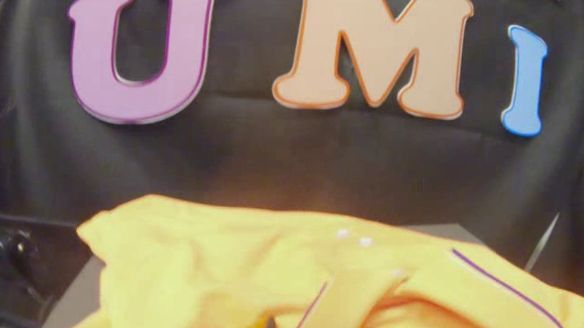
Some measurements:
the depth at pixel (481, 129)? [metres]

Approx. 0.483 m

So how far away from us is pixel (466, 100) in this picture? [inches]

Approx. 18.0 in

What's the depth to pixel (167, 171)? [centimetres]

Approx. 47.4 cm

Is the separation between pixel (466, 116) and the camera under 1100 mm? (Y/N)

Y

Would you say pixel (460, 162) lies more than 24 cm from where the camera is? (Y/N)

Y

